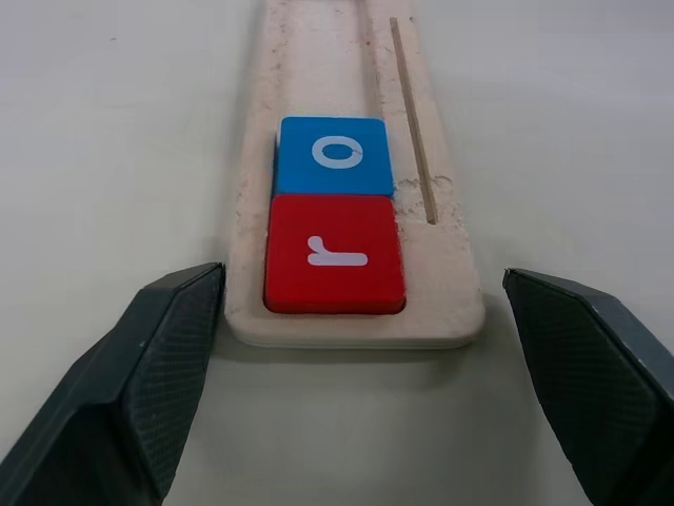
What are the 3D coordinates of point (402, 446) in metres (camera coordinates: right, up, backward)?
(0.014, -0.040, -0.087)

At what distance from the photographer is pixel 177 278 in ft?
0.263

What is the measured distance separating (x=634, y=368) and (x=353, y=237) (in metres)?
0.057

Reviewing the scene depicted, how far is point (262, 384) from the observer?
9.3 centimetres

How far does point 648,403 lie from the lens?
5.9 cm

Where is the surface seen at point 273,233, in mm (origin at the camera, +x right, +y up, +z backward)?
(-15, 5, -95)

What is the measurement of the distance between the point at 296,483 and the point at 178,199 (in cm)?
8.2

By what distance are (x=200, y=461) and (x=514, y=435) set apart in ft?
0.217

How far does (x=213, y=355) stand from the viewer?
3.79 inches

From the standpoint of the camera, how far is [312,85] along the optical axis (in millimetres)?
140

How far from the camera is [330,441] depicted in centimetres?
8.7

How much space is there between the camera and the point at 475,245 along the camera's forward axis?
11.7cm

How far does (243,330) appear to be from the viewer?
0.088 m

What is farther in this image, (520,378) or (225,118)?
(225,118)

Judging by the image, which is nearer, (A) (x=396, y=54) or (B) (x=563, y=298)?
(B) (x=563, y=298)

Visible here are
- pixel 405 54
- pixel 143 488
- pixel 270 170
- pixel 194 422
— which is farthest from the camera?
pixel 405 54

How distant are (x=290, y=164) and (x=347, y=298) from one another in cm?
4.0

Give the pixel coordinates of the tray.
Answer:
[317, 63]
